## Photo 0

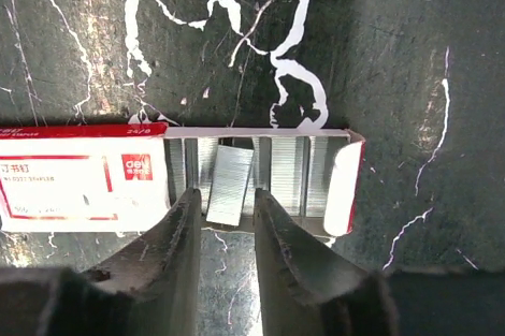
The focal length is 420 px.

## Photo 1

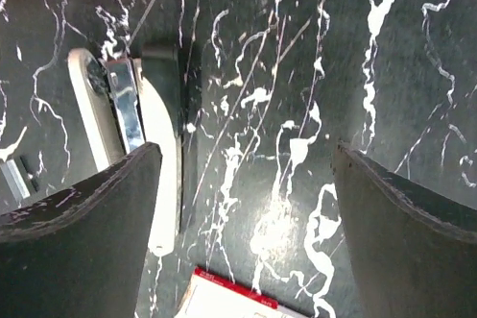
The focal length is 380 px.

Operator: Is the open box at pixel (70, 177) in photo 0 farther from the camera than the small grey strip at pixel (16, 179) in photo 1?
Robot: no
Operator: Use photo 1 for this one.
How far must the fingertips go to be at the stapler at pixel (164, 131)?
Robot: ~11.8 cm
